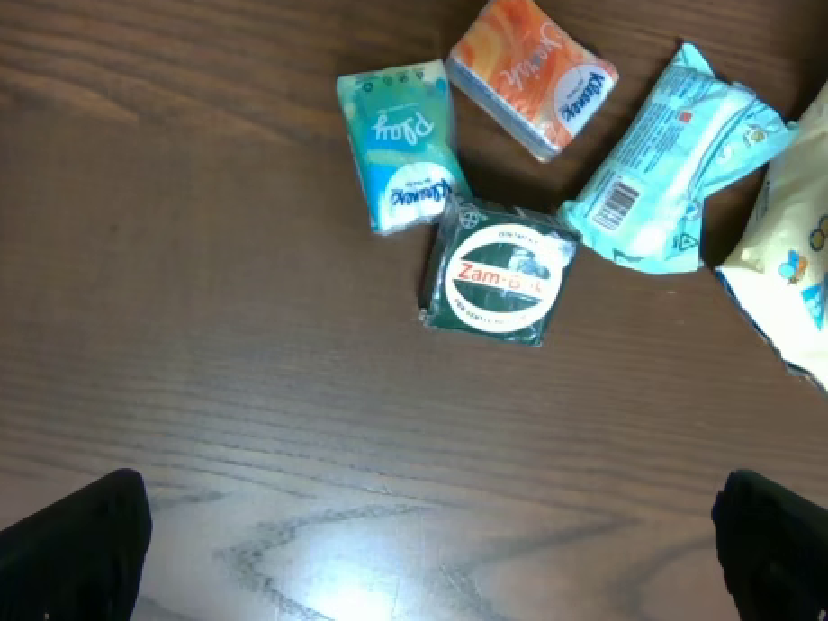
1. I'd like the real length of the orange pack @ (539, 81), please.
7.3 cm
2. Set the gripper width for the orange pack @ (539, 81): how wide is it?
5.1 cm
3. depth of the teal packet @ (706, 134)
28.9 cm
